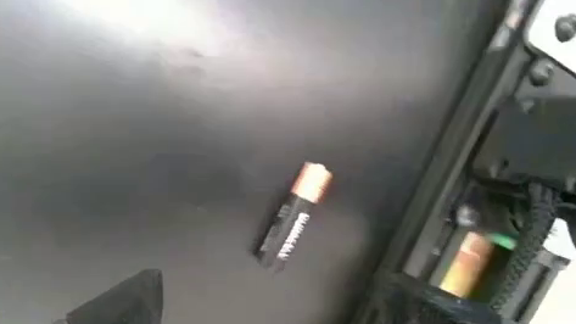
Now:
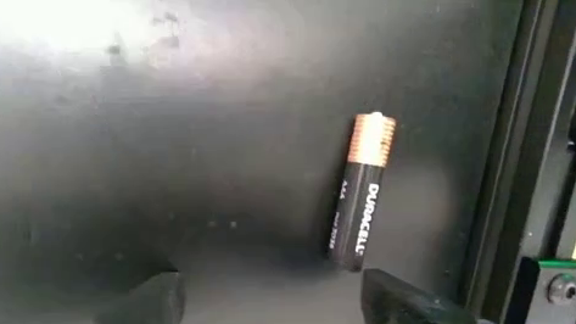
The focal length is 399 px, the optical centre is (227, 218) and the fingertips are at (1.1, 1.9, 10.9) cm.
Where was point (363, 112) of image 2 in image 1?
[310, 161]
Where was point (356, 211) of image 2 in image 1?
[286, 228]
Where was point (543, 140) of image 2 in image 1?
[430, 212]
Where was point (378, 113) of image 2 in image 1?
[321, 166]
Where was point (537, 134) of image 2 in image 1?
[430, 208]
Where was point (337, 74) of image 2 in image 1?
[301, 130]
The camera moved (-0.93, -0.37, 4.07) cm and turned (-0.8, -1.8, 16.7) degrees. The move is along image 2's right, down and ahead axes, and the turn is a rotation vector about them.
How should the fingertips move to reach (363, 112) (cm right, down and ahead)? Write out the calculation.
Match in image 1: (310, 161)
Lens distortion: small
With the camera's turn undone = (310, 161) rotated by (0.8, 1.8, -16.7) degrees = (302, 132)
Parallax in x = 302 - 363 = -61 px
Pixels from centre = 302 - 227 = 75 px
Depth = (focal length * move right - pixels from centre * move ahead) / parallax = (399 * (-0.93) - 75 * 4.07) / (-61) = (-371.07 - 305.25) / (-61) = -676.32 / (-61) = 11.1 cm
Right of the camera = (x - centre x) * depth / focal length = (363 - 227) * 11.1 / 399 = 3.8 cm
Down from the camera = (y - centre y) * depth / focal length = (112 - 218) * 11.1 / 399 = -2.9 cm
Offset = (right, down, depth) - fingertips = (3.8, -2.9, 11.1) - (1.1, 1.9, 10.9) = (2.7, -4.8, 0.2) cm
Between the fingers? no
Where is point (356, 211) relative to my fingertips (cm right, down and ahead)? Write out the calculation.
Match in image 1: (286, 228)
Lens distortion: small
With the camera's turn undone = (286, 228) rotated by (0.8, 1.8, -16.7) degrees = (298, 203)
Parallax in x = 298 - 356 = -58 px
Pixels from centre = 298 - 227 = 71 px
Depth = (focal length * move right - pixels from centre * move ahead) / parallax = (399 * (-0.93) - 71 * 4.07) / (-58) = (-371.07 - 288.97) / (-58) = -660.04 / (-58) = 11.4 cm
Right of the camera = (x - centre x) * depth / focal length = (356 - 227) * 11.4 / 399 = 3.7 cm
Down from the camera = (y - centre y) * depth / focal length = (211 - 218) * 11.4 / 399 = -0.2 cm
Offset = (right, down, depth) - fingertips = (3.7, -0.2, 11.4) - (1.1, 1.9, 10.9) = (2.6, -2.1, 0.5) cm
Between the fingers? maybe
